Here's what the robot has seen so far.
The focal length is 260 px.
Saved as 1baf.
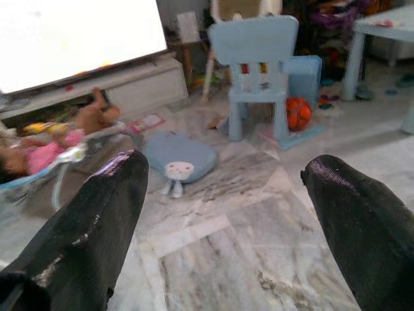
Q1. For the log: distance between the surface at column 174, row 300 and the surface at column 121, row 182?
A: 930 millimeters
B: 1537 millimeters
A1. A

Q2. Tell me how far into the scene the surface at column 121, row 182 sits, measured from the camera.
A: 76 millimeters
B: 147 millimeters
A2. A

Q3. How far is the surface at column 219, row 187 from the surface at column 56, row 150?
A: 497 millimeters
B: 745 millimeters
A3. B

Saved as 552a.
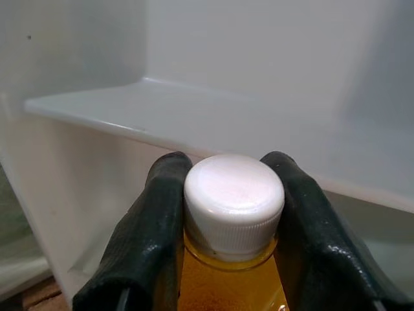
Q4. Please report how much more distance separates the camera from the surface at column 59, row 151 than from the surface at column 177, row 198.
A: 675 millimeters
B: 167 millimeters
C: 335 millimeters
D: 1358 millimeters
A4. B

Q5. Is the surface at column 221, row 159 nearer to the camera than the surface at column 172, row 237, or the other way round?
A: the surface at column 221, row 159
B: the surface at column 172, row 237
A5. B

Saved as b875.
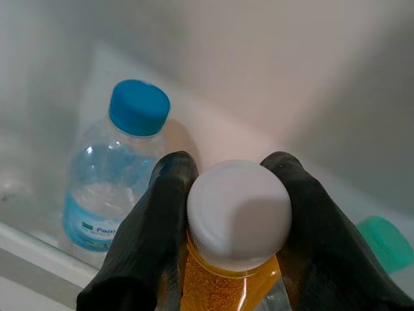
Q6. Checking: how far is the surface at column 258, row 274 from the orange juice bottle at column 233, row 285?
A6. 9 millimeters

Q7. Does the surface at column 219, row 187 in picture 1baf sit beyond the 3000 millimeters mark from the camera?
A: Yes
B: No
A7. B

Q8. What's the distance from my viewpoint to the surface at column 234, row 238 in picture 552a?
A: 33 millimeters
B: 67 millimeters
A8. B

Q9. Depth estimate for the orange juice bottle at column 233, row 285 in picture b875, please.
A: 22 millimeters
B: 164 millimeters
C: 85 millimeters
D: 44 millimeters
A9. C

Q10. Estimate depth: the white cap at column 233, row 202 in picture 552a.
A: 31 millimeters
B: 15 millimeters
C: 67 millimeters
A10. C

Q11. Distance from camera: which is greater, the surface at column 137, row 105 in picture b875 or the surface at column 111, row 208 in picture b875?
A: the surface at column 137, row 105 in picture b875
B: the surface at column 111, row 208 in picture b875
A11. B

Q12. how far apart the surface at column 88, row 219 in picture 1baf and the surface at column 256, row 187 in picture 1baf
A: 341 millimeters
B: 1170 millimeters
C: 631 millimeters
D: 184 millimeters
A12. B

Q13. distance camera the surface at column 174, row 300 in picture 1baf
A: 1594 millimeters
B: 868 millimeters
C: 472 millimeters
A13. B

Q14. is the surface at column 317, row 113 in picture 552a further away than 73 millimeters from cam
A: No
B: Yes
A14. B

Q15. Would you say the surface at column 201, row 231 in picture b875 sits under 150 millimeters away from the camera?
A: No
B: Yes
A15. B

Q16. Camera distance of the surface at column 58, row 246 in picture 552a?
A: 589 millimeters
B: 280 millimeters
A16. B

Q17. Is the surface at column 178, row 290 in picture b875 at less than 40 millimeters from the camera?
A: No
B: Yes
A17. A

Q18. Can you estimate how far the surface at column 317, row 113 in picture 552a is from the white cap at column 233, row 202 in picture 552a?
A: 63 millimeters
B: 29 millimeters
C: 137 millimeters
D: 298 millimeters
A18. C

